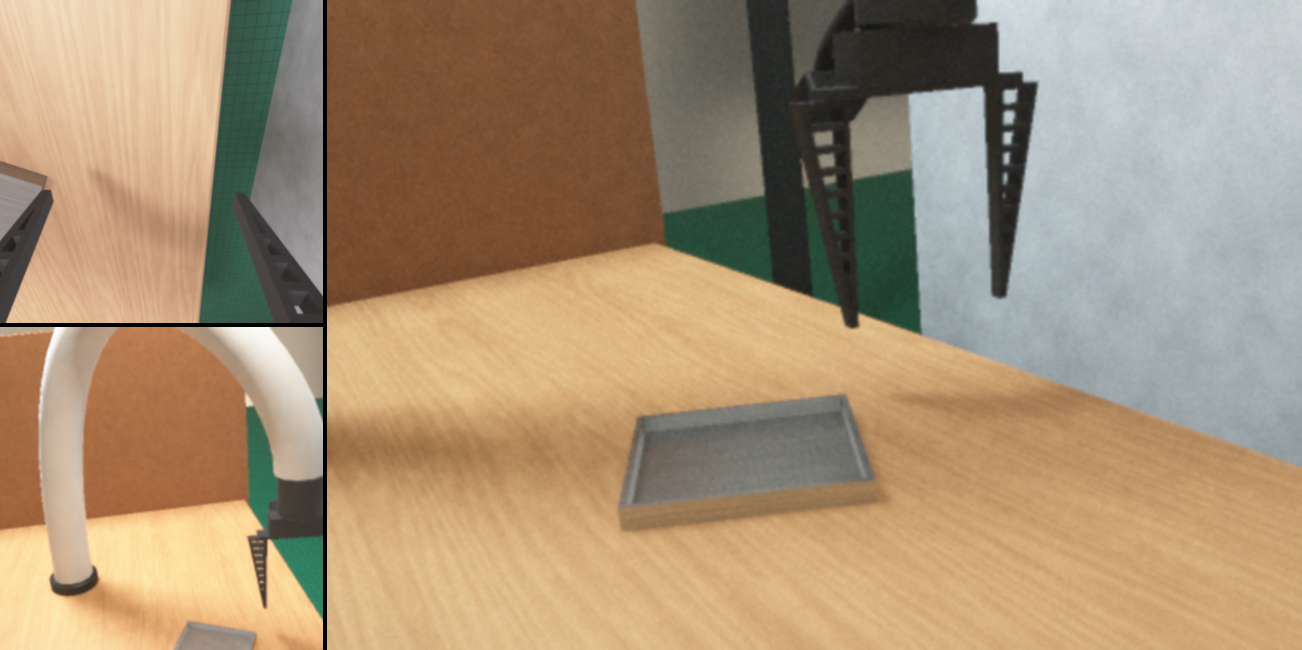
**Question:** The surface at (47, 311) — depth? [centimetres]
**Answer:** 27.9 cm

**Question:** At what distance from the camera does the surface at (279, 174) appear? [centimetres]
**Answer:** 86.2 cm

**Question:** distance from the surface at (279, 174) to the surface at (225, 83)? [centimetres]
**Answer:** 33.0 cm

